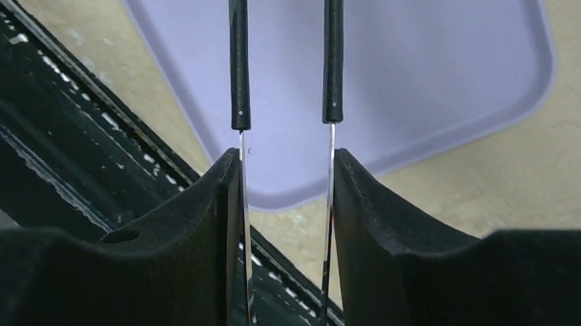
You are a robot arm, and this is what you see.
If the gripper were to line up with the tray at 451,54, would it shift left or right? right
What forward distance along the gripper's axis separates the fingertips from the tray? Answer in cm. 10.7
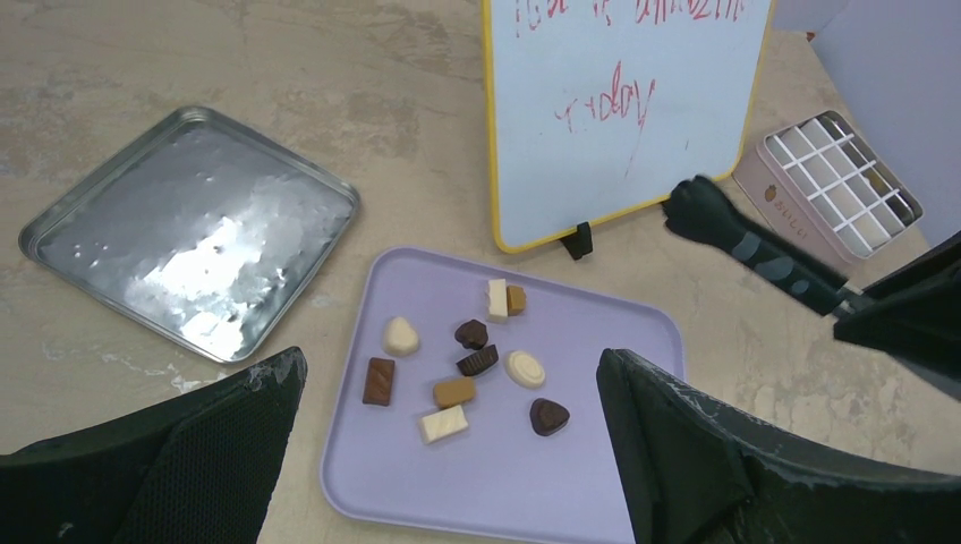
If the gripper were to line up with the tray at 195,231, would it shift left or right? left
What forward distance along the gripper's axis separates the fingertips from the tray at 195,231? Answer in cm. 21.1
